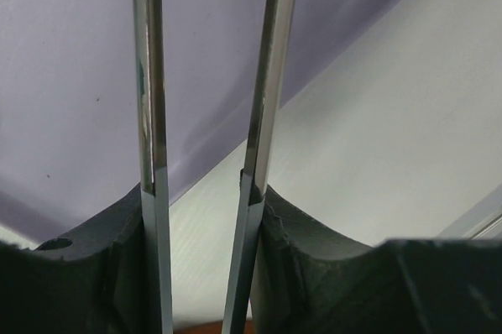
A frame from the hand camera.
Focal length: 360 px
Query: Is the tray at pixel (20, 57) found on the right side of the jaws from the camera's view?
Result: no
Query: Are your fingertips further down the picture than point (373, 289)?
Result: no
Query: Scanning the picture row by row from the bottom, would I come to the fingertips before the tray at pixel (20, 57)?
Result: yes
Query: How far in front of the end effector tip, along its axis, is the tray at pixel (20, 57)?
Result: 0.033 m
